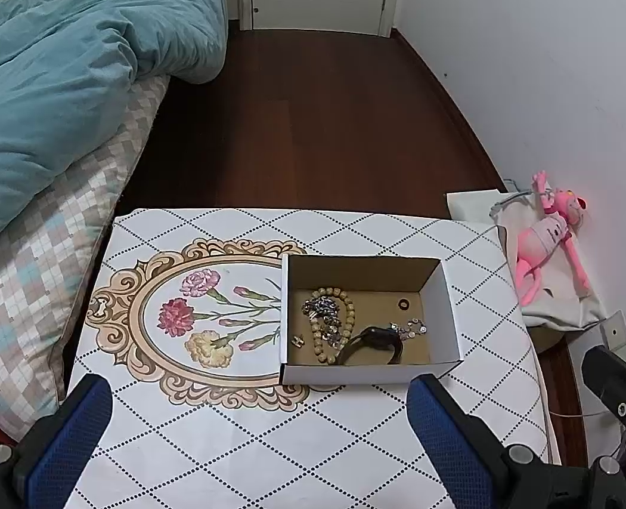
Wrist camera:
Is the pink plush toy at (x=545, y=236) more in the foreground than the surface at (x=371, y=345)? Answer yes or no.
no
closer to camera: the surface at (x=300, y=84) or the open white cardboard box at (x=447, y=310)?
It looks like the open white cardboard box at (x=447, y=310) is nearer.
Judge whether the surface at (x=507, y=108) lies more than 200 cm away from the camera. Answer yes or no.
no
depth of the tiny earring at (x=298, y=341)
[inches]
About 15.3 in from the camera.
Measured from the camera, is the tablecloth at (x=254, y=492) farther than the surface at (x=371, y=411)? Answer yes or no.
no
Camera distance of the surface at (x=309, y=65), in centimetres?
I'd say 163.7 cm.
